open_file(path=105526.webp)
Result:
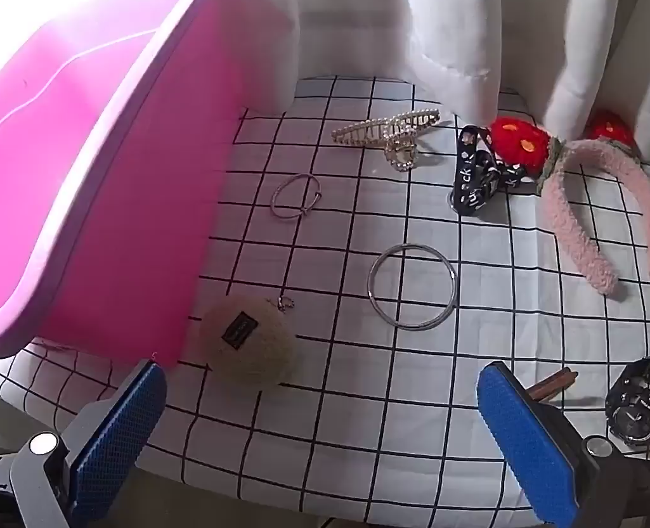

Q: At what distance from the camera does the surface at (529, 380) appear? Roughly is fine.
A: 10 inches.
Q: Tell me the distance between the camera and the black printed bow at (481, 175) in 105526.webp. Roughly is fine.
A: 12 inches.
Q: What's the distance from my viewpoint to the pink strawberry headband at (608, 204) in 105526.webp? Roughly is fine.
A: 12 inches.
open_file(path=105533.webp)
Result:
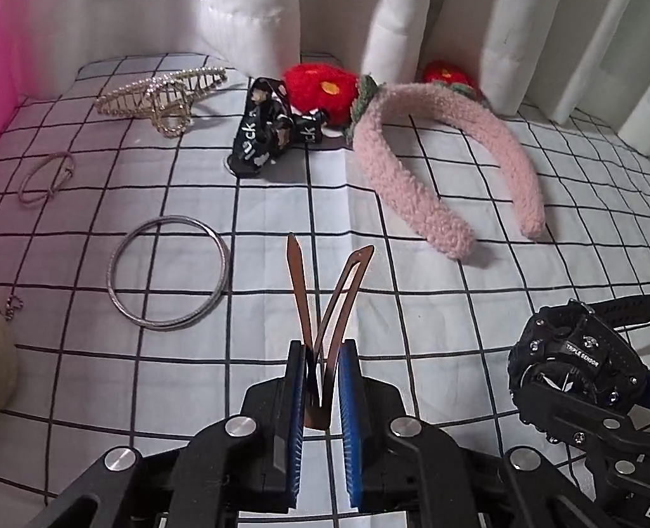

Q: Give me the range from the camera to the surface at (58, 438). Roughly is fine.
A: 6 inches.
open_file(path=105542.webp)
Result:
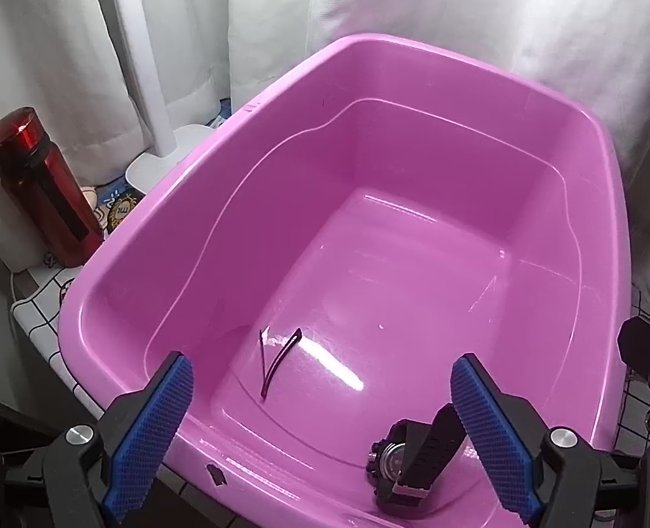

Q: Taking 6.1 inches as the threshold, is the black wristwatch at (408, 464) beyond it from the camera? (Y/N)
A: Y.
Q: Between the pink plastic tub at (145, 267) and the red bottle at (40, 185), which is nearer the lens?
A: The pink plastic tub.
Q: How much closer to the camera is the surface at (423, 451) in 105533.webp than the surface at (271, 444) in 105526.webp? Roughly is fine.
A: 7 inches.
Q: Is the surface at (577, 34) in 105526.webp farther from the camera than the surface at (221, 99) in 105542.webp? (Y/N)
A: N.
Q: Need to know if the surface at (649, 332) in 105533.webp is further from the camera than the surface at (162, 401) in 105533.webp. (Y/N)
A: Y.
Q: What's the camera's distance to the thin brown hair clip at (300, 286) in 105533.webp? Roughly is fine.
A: 6 inches.
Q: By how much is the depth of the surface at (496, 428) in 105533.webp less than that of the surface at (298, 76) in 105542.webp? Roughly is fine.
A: 3 inches.
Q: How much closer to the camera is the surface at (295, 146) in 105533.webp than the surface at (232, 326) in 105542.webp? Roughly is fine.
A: 2 inches.
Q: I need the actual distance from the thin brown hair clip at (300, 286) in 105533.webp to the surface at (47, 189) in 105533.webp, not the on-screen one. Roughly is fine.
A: 8 inches.
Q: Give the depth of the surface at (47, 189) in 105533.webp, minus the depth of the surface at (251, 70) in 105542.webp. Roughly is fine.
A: -8 inches.
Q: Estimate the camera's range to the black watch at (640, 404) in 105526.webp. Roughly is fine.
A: 7 inches.
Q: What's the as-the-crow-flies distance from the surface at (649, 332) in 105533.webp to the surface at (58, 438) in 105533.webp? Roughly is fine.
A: 15 inches.
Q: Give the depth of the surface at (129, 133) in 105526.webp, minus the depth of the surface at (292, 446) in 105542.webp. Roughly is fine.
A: -4 inches.
